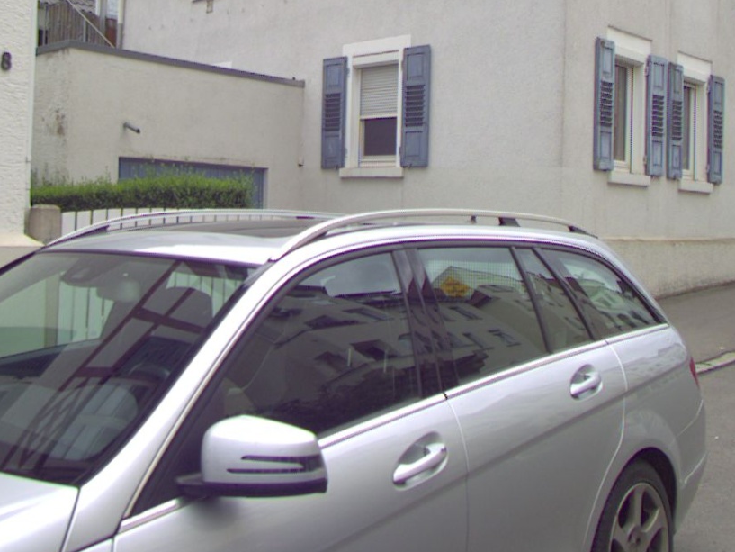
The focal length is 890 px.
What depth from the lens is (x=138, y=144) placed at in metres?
10.7

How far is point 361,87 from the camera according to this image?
12.5 metres

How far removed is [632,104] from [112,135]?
22.0ft

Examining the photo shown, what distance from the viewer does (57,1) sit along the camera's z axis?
52.6 feet

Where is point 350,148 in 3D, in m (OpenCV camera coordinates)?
(-0.27, -1.73, 12.54)

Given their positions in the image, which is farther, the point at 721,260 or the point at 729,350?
the point at 721,260

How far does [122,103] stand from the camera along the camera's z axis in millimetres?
10532

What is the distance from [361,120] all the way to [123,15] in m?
6.14

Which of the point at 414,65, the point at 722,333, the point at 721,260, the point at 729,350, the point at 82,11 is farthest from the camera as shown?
the point at 82,11

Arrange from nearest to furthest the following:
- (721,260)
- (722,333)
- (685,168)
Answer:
(722,333)
(685,168)
(721,260)

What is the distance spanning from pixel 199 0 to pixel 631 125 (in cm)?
712

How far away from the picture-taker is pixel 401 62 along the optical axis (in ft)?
39.0

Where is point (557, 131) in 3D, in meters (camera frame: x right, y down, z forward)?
(2.12, -1.61, 10.55)

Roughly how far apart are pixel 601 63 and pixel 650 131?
160cm

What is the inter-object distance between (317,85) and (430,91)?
2.07 metres

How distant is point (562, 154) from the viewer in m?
10.5

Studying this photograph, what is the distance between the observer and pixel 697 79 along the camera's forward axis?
1348 centimetres

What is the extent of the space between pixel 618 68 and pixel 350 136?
355 cm

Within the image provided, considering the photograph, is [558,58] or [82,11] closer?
[558,58]

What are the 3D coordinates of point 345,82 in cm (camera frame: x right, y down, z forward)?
(-33, -262, 1249)

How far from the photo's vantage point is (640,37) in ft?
38.8

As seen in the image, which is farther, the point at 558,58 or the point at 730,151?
the point at 730,151

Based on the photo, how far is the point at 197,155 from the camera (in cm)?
1150
